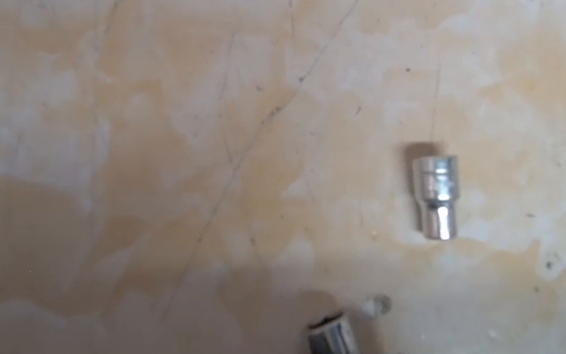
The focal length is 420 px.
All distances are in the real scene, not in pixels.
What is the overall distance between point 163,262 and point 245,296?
21 mm

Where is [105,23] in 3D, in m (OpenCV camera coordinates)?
(-0.044, -0.037, 0.113)

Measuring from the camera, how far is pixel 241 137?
0.110m

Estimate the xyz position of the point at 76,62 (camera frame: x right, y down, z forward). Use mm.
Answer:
(-50, -27, 112)

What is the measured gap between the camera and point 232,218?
10.8 cm

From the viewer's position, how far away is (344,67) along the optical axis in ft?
0.368

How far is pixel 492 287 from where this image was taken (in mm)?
107

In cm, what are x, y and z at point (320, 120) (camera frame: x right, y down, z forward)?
(1.1, -1.4, 11.1)

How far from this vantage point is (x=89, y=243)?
4.25 inches

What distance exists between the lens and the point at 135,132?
0.110 m

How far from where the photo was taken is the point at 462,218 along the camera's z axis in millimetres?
109

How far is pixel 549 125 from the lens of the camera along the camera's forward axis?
4.38 inches

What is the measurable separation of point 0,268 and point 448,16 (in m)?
0.127

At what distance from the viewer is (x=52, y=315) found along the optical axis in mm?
107

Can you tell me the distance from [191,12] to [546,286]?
0.380ft

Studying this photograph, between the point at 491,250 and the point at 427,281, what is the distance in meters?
0.019

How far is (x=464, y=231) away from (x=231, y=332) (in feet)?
0.206

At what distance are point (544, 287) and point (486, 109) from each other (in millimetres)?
47
